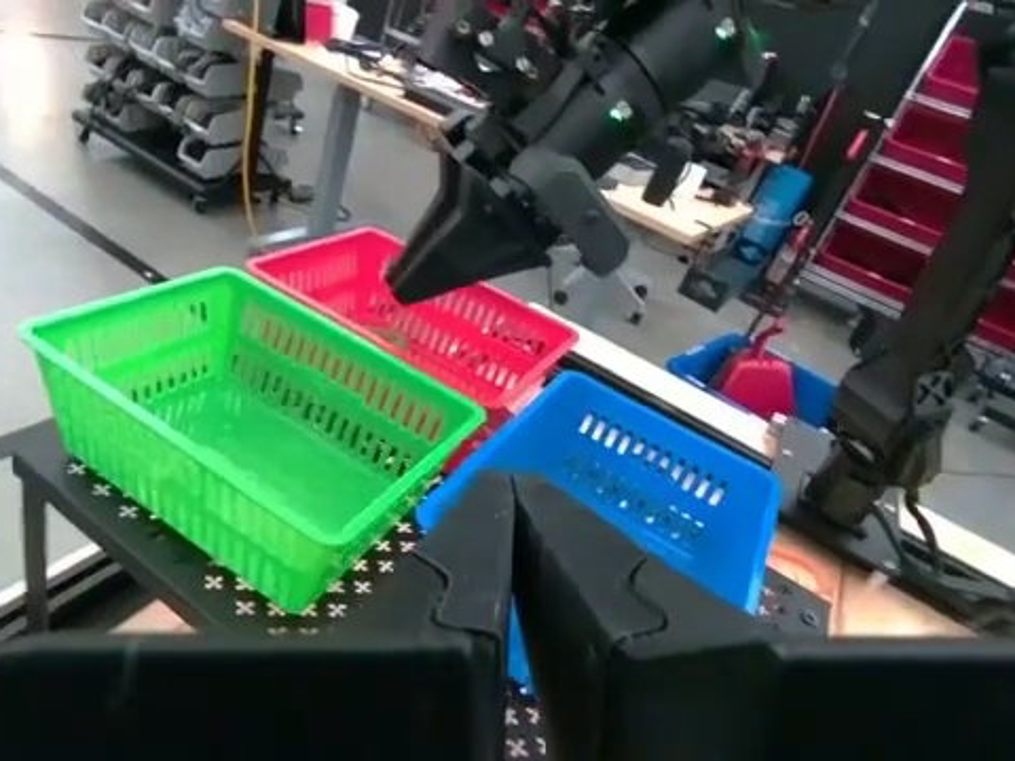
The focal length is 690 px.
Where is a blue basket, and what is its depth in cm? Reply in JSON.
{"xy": [671, 487], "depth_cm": 33.8}
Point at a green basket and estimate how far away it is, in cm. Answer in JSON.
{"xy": [263, 430], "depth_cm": 32.9}
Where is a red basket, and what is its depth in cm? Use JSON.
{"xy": [478, 341], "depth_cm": 41.2}
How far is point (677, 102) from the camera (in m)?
0.32
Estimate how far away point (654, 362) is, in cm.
284.3
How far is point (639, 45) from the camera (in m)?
0.31
